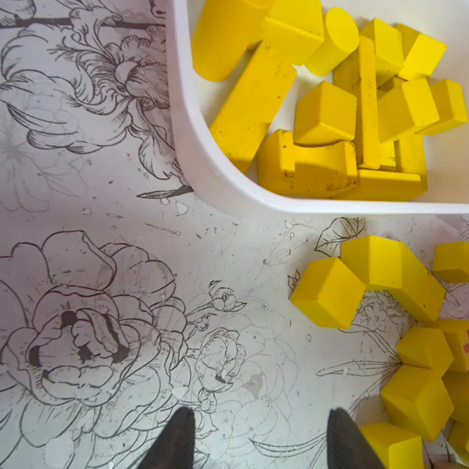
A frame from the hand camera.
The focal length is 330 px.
Would a finger opening of 0.06 m be wide enough for the yellow cube located at (326, 296)?
Answer:
yes
Should the yellow cube located at (326, 296) go left or right if it is to be horizontally centred in this photo?
Answer:
left
